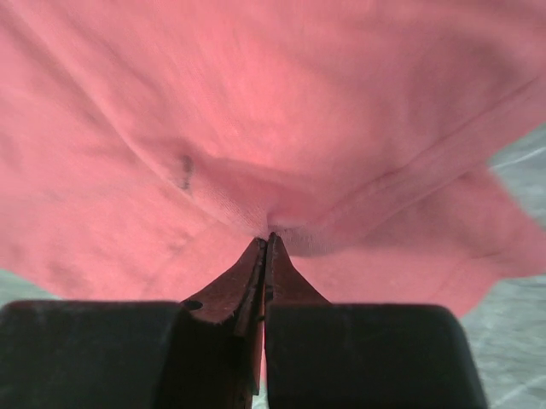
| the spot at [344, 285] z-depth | 192 millimetres |
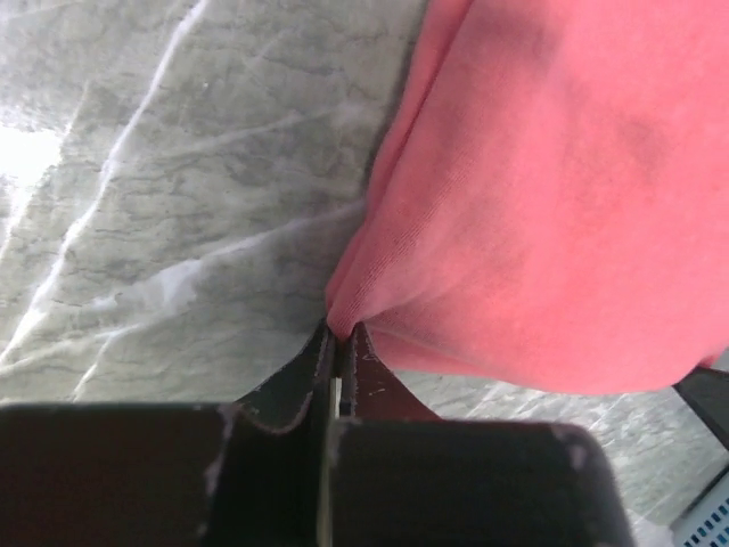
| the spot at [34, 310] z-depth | 113 millimetres |
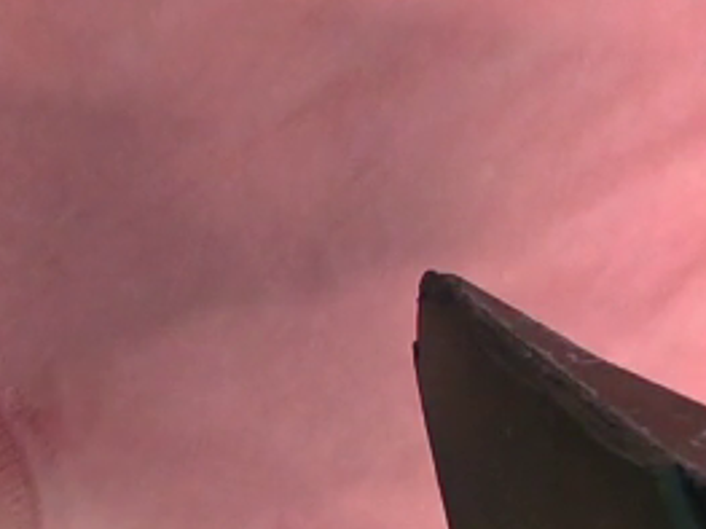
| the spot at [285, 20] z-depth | 161 millimetres |
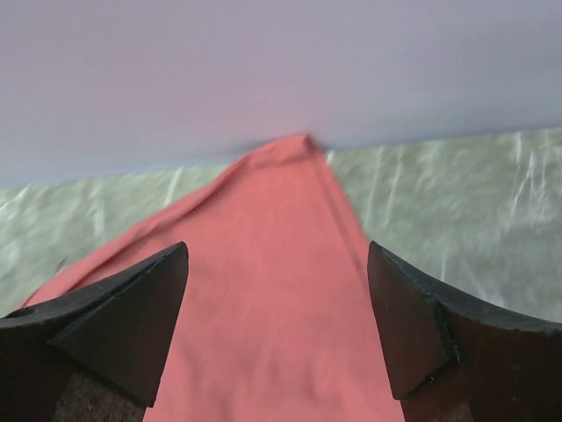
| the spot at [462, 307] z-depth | 80 millimetres |
